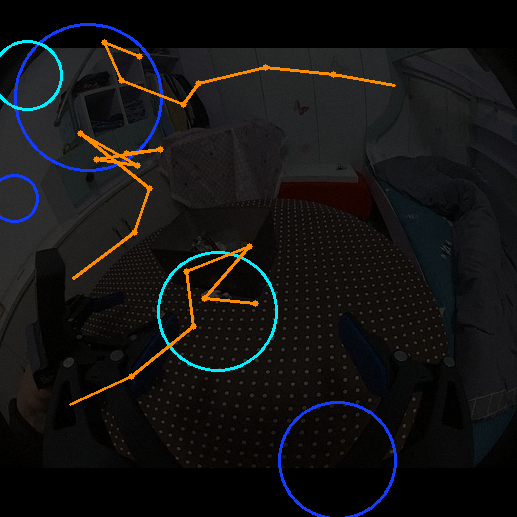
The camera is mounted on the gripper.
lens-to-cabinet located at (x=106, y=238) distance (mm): 681
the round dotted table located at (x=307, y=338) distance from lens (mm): 182
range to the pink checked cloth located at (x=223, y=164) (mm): 920
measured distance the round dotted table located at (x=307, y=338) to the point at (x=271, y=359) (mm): 40
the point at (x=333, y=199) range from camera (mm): 1297
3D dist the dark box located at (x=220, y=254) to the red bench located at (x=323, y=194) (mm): 1285
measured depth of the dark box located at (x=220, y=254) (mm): 195
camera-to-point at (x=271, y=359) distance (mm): 173
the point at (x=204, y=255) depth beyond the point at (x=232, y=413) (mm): 68
